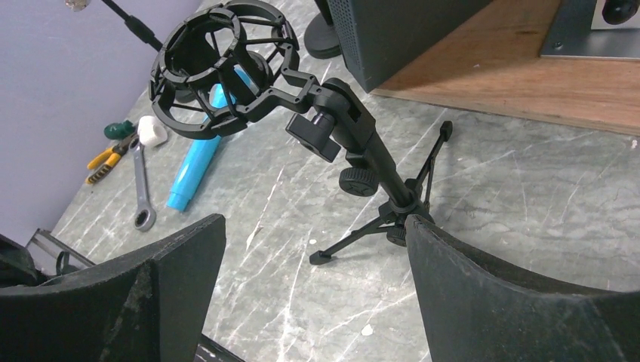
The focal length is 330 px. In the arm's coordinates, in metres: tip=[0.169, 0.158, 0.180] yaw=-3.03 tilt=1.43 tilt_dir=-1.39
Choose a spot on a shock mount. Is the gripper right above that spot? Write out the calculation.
Shock mount: at (194, 65)
Spot straight below the gripper: (413, 294)
Gap right in the picture ≈ -0.065 m
Gap up in the picture ≈ 0.101 m
Picture right, in the arm's axes = (cos(yaw), sin(yaw)) = (cos(-3.03), sin(-3.03)) = (-0.994, -0.111)
Picture up, in the arm's axes = (-sin(yaw), cos(yaw)) = (0.111, -0.994)
Move = gap right · picture right + gap up · picture up = -0.065 · (-0.994, -0.111) + 0.101 · (0.111, -0.994) = (0.076, -0.093) m
Target = tip + move = (0.169, 0.158) + (0.076, -0.093) = (0.245, 0.065) m
Distance to move = √(0.076² + (-0.093)²) = 0.120 m
Lined up (within 0.02 m)? 0.120 ≥ 0.02, so no
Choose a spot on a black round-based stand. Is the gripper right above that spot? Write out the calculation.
Black round-based stand: at (321, 37)
Spot straight below the gripper: (413, 294)
Gap right in the picture ≈ -0.082 m
Gap up in the picture ≈ 0.376 m
Picture right, in the arm's axes = (cos(yaw), sin(yaw)) = (cos(-3.03), sin(-3.03)) = (-0.994, -0.111)
Picture up, in the arm's axes = (-sin(yaw), cos(yaw)) = (0.111, -0.994)
Move = gap right · picture right + gap up · picture up = -0.082 · (-0.994, -0.111) + 0.376 · (0.111, -0.994) = (0.123, -0.365) m
Target = tip + move = (0.169, 0.158) + (0.123, -0.365) = (0.292, -0.207) m
Distance to move = √(0.123² + (-0.365)²) = 0.385 m
Lined up (within 0.02 m)? 0.385 ≥ 0.02, so no
